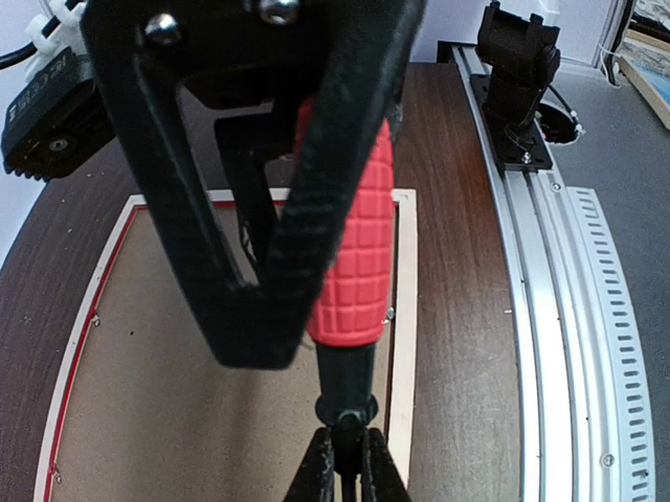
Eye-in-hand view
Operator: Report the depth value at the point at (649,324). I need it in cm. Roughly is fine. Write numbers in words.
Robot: twenty-four centimetres
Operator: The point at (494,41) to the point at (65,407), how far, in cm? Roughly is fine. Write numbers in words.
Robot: fifty-seven centimetres
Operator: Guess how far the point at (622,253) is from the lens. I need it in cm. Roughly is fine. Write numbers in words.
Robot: twenty-eight centimetres
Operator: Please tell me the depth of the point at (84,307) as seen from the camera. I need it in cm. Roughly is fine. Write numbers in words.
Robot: thirty centimetres
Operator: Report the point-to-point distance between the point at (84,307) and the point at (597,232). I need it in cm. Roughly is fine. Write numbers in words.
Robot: fifty-four centimetres
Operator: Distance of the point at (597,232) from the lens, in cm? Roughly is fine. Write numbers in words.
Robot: thirty centimetres
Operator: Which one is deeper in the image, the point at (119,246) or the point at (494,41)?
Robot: the point at (119,246)
